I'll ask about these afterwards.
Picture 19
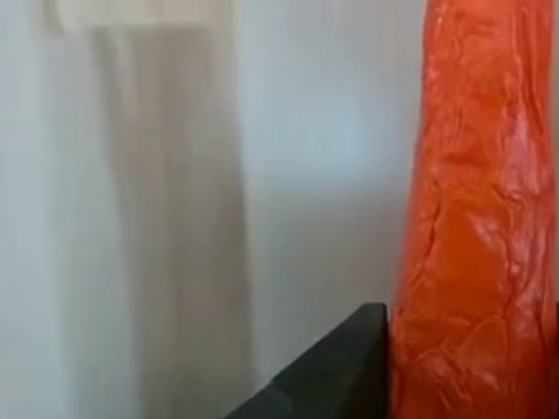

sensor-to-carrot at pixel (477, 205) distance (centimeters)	8.9
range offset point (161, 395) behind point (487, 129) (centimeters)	6.0
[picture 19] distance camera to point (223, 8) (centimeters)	13.5
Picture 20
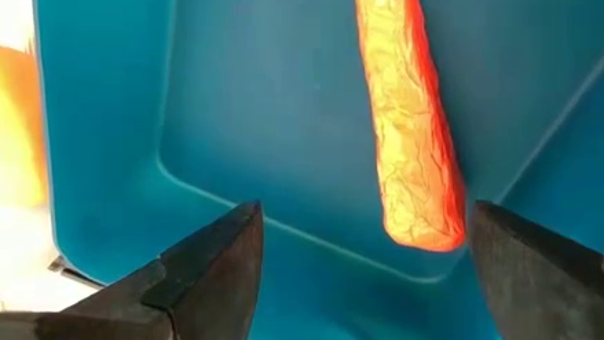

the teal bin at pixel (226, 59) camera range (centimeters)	20.2
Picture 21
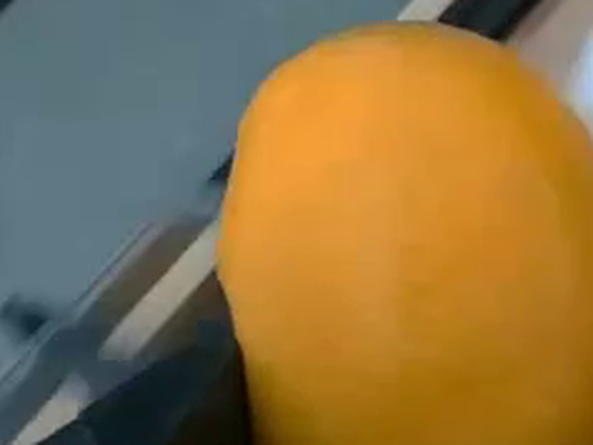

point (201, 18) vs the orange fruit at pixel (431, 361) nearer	orange fruit at pixel (431, 361)
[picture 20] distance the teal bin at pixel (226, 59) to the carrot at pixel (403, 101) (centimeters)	8.7
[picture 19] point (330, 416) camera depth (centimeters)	6.6
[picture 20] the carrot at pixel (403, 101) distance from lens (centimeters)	15.9
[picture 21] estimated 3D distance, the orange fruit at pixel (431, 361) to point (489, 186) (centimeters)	2.0
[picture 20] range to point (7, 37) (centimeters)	23.1
